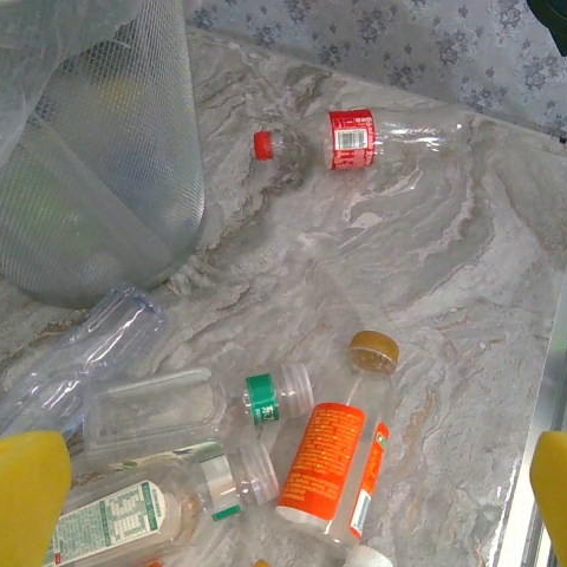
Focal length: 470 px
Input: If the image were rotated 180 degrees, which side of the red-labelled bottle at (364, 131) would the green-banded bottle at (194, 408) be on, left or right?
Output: right
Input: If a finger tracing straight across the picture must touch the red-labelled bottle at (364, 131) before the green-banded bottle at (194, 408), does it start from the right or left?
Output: right
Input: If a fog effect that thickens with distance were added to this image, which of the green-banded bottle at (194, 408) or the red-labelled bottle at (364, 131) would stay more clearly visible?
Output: the green-banded bottle
